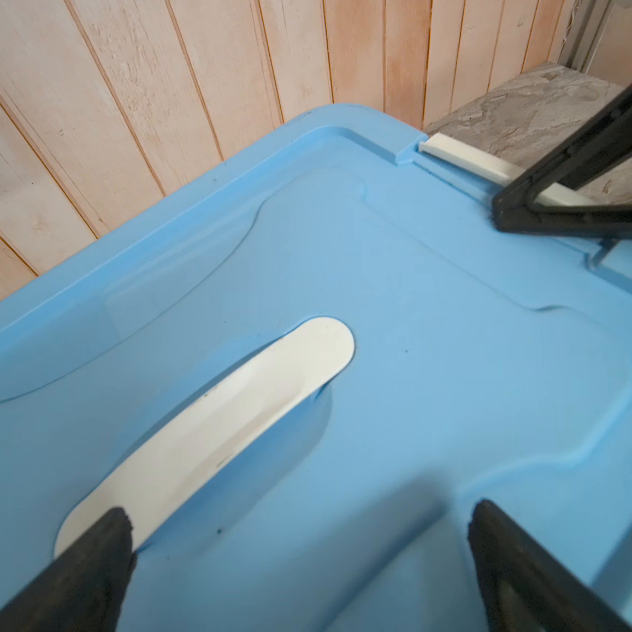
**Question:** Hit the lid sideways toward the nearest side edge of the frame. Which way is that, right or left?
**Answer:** right

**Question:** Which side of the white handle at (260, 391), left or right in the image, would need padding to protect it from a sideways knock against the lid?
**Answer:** right

